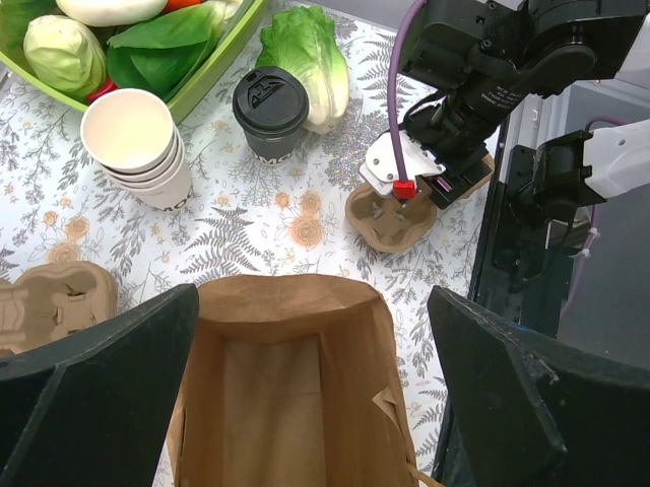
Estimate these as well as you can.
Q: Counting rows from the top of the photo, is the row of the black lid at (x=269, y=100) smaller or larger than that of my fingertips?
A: smaller
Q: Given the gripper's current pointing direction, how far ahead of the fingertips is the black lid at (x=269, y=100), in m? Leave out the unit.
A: 0.340
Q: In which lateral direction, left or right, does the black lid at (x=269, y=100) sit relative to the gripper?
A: left
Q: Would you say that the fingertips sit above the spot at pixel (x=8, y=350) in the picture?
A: yes
